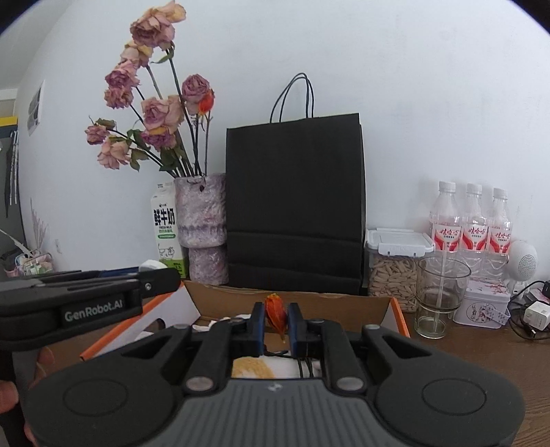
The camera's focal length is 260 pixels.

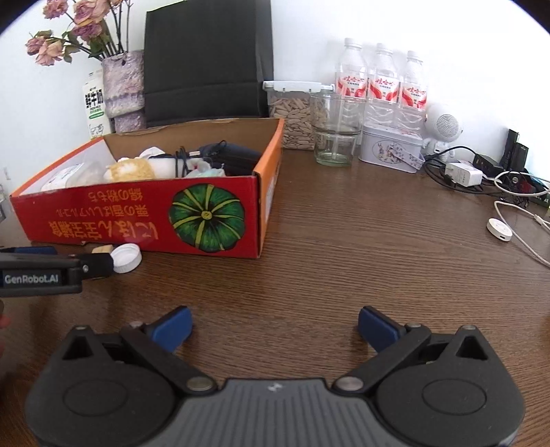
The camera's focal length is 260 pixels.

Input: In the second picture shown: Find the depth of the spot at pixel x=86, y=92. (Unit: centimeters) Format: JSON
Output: {"answer_cm": 42.1}
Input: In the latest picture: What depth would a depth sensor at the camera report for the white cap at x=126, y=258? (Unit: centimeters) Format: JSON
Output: {"answer_cm": 18.9}
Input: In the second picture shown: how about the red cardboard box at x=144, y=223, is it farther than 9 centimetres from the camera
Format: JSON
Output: {"answer": true}
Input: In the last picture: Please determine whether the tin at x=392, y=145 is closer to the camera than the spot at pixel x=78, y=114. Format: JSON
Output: {"answer": true}
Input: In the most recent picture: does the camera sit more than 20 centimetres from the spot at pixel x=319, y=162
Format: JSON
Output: {"answer": true}
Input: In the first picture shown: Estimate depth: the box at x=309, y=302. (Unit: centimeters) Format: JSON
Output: {"answer_cm": 35.3}
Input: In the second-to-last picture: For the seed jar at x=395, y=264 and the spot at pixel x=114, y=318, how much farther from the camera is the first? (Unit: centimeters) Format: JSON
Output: {"answer_cm": 28.2}
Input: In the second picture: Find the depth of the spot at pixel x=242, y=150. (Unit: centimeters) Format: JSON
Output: {"answer_cm": 23.5}
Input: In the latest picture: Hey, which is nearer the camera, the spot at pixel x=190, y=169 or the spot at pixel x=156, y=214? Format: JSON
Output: {"answer": "spot at pixel x=156, y=214"}
